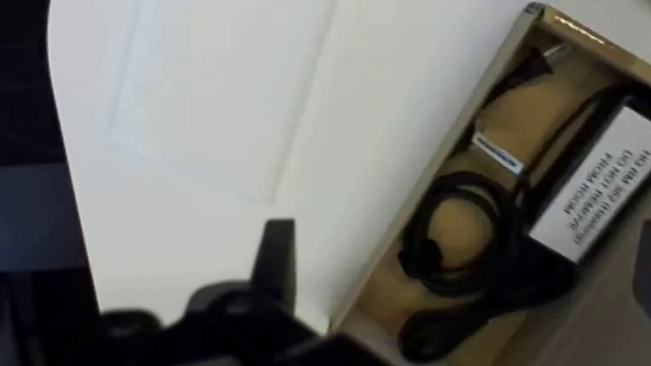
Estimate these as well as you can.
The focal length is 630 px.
How far from the camera would you say the spot at (205, 213) is?
=> about 446 mm
Range to the spot at (282, 77)?
=> about 411 mm
How much further from the camera does the spot at (4, 114) appear to be than the spot at (24, 282)?
=> about 334 mm
closer one? the spot at (557, 140) / the spot at (13, 153)
=> the spot at (557, 140)
what depth is the spot at (621, 248) at
=> about 390 mm
